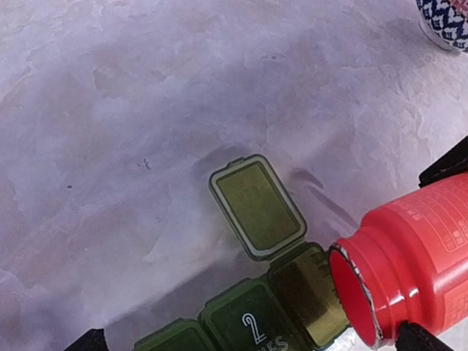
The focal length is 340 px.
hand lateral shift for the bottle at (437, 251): Right: 5.4 cm
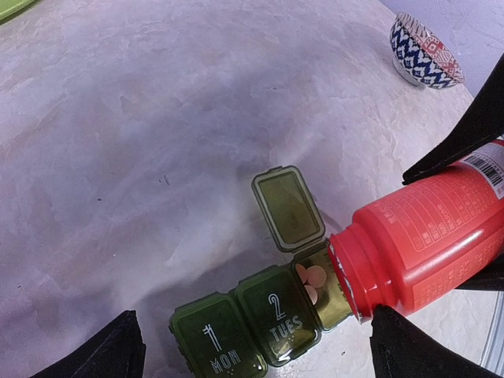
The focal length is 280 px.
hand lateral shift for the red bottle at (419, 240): Right: 5.7 cm
